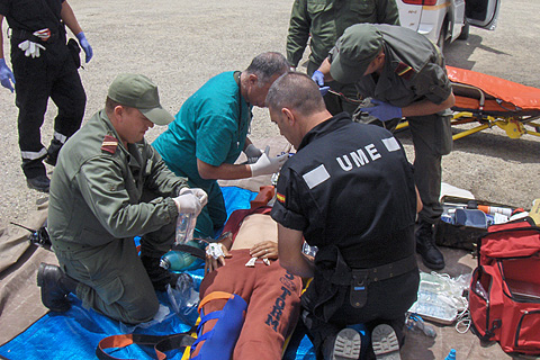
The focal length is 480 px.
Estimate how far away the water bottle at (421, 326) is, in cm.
271.9
